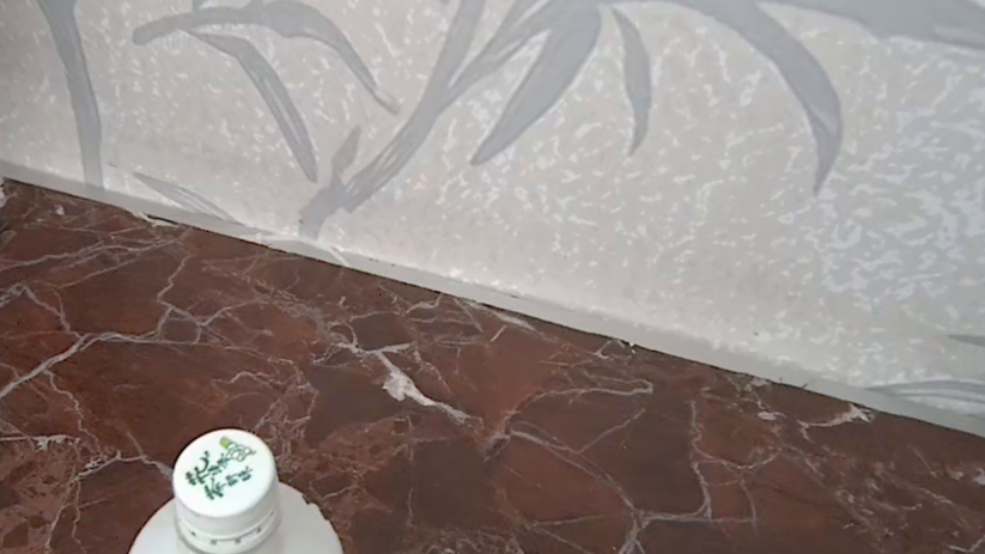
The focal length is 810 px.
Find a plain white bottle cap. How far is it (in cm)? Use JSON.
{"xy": [223, 479], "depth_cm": 23.7}
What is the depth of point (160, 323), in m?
0.597
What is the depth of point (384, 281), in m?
0.647
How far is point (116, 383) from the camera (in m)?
0.557
